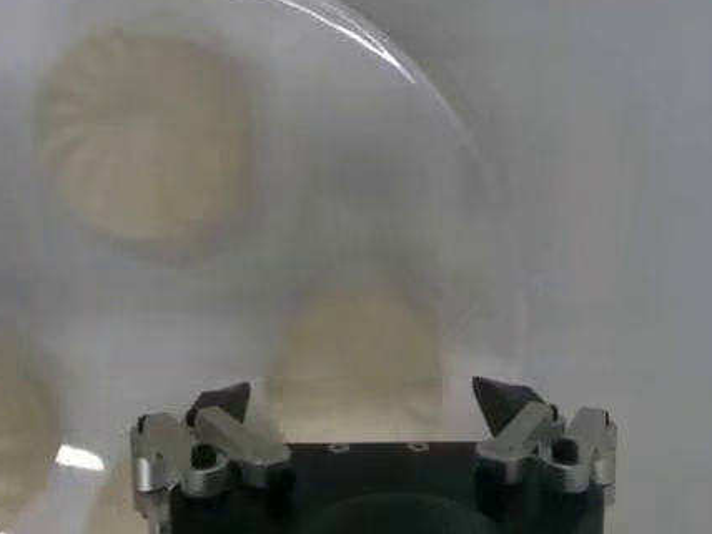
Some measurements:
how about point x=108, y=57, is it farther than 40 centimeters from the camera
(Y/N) N
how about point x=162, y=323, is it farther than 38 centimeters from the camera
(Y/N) N
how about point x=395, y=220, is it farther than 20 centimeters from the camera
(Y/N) Y
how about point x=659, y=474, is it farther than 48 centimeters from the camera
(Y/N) N
